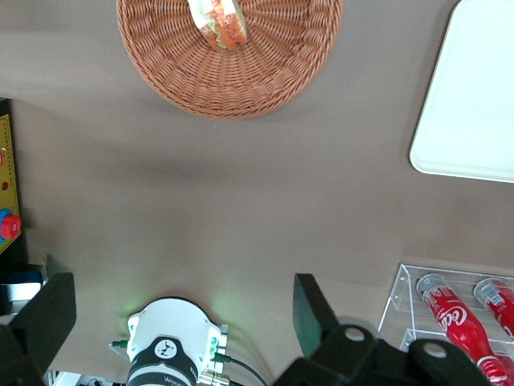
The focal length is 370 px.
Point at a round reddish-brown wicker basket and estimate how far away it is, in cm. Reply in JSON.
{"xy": [280, 39], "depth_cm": 53.2}
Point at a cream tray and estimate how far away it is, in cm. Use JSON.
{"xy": [476, 97], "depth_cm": 54.7}
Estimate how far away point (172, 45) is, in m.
0.55
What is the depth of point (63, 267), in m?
0.73
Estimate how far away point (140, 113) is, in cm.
60.1
